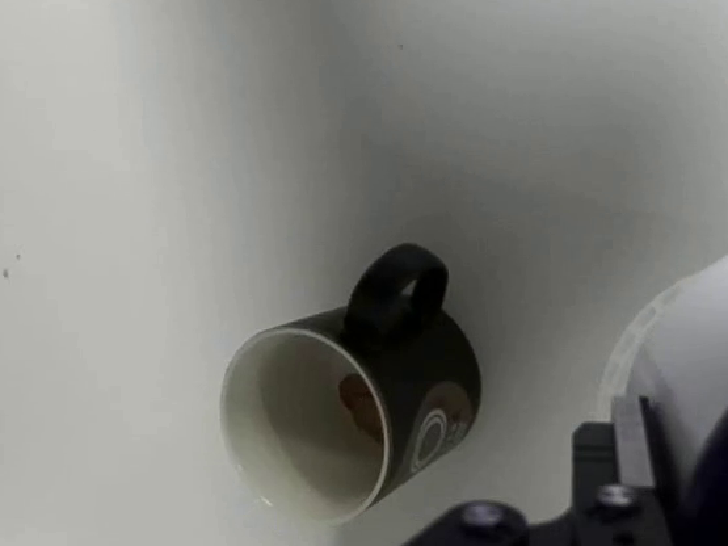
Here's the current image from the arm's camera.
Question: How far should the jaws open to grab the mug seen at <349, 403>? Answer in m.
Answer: approx. 0.081 m

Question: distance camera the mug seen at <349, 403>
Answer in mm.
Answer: approx. 471 mm

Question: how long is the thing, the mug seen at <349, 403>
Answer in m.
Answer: approx. 0.122 m

